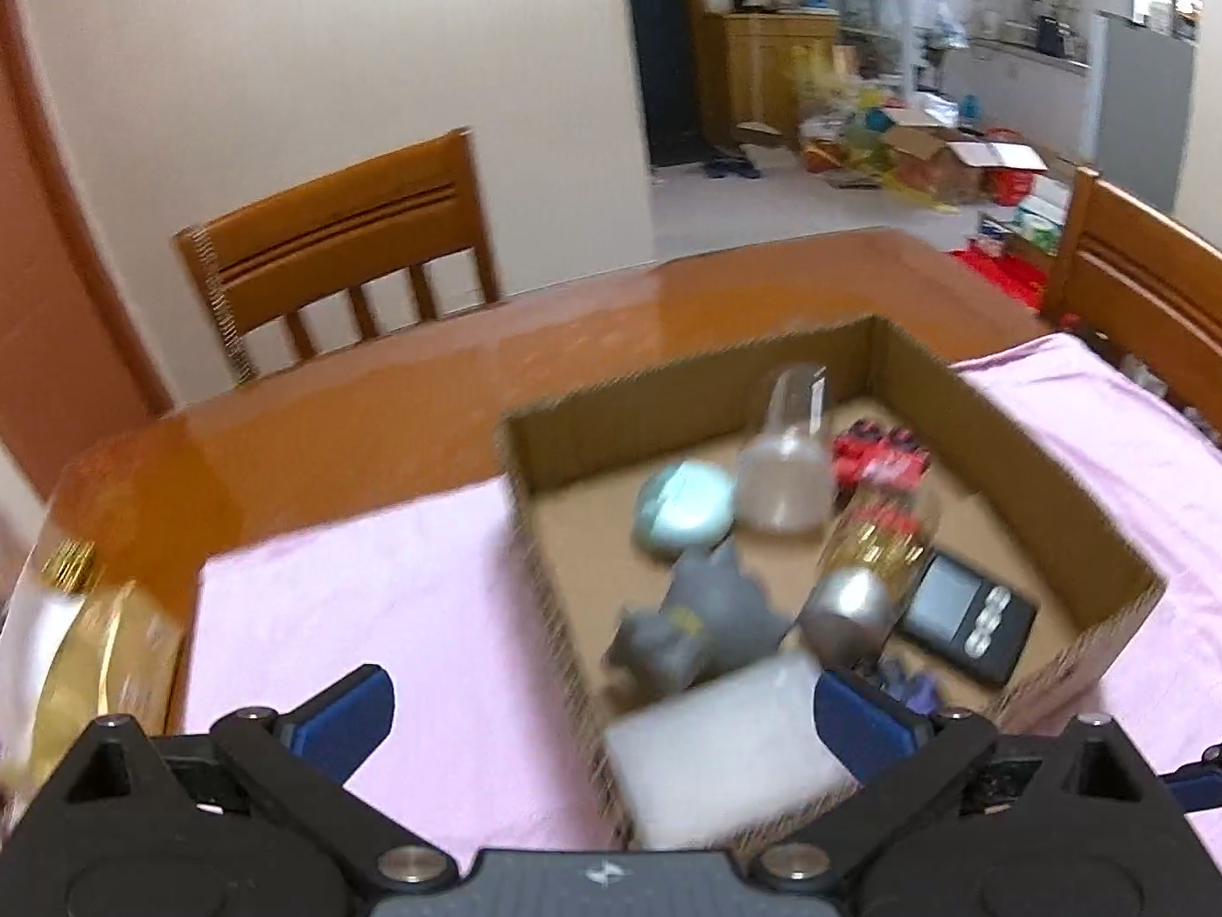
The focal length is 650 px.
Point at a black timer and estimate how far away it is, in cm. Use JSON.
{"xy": [966, 620], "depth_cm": 26.7}
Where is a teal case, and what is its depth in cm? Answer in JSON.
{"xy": [680, 512], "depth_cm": 32.2}
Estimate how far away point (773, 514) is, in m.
0.33
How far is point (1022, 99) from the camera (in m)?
2.95
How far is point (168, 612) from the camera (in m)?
0.36
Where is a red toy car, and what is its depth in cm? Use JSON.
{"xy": [877, 454], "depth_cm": 32.2}
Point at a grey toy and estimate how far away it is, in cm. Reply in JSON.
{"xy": [700, 620], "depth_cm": 25.2}
